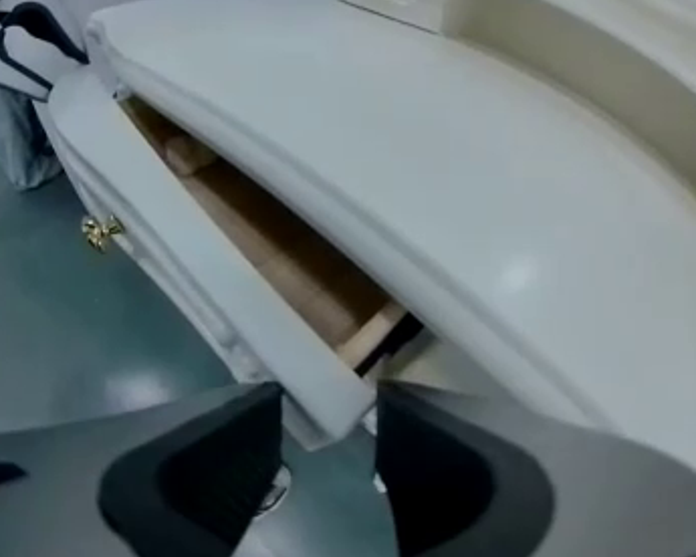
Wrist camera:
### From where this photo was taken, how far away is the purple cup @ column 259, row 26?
I can't answer that: there isn't a purple cup in the photo.

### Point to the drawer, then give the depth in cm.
column 271, row 241, 25.3 cm

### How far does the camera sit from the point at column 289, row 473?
About 67.6 cm from the camera.

